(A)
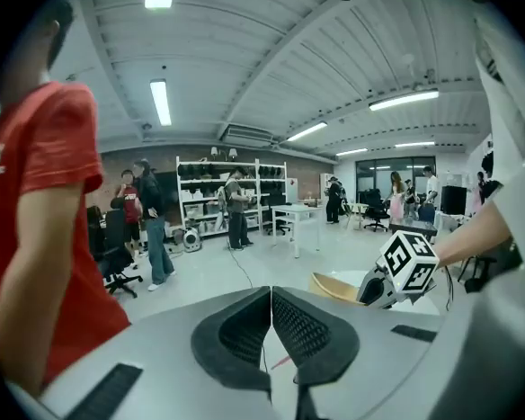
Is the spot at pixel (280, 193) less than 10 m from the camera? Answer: Yes.
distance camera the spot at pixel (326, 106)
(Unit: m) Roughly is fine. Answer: 2.5 m.
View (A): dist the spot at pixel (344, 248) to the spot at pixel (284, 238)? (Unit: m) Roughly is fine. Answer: 1.4 m.
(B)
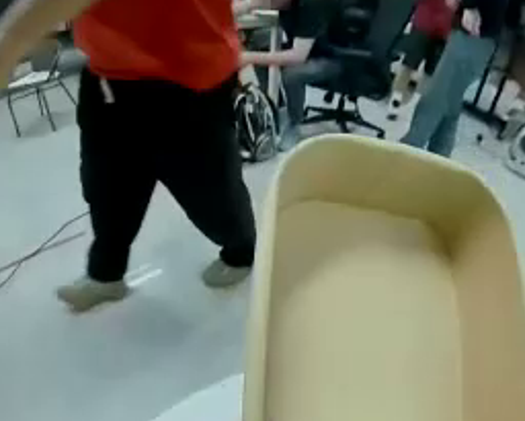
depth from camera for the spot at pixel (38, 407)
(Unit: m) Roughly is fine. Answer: 0.8 m.
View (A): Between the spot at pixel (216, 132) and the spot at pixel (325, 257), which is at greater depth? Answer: The spot at pixel (216, 132).
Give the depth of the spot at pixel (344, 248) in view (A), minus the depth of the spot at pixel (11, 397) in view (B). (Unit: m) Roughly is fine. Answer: 1.7 m.
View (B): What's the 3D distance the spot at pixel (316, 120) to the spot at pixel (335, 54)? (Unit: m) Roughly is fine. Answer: 0.6 m.
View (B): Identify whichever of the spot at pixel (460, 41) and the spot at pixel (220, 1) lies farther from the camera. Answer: The spot at pixel (460, 41).
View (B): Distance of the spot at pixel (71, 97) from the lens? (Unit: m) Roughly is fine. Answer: 3.2 m.
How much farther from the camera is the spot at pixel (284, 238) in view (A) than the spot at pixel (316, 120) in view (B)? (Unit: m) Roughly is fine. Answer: 0.8 m.
